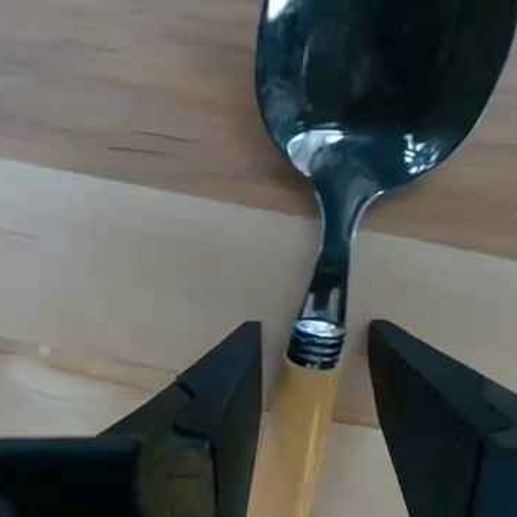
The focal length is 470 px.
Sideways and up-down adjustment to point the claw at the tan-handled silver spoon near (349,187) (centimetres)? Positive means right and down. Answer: +0.4, -3.7
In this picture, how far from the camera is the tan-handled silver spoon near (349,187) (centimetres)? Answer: 9.0
